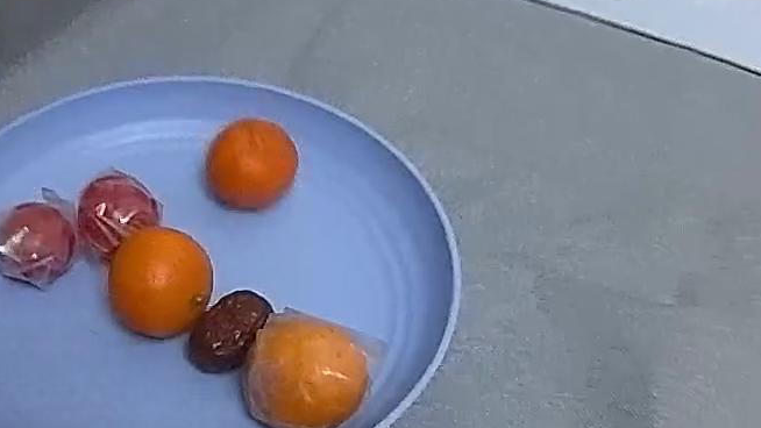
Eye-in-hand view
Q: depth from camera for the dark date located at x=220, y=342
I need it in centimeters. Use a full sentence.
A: The depth of the dark date located at x=220, y=342 is 29.2 centimeters.
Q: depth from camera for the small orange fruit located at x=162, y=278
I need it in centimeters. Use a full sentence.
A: The depth of the small orange fruit located at x=162, y=278 is 29.1 centimeters.
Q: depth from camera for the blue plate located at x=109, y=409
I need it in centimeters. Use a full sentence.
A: The depth of the blue plate located at x=109, y=409 is 28.6 centimeters.
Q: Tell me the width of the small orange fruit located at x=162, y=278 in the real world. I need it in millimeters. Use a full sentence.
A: The small orange fruit located at x=162, y=278 is roughly 36 millimeters across.
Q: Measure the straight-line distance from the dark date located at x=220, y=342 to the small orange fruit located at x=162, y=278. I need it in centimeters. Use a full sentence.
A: As the crow flies, the dark date located at x=220, y=342 to the small orange fruit located at x=162, y=278 is 2.9 centimeters.
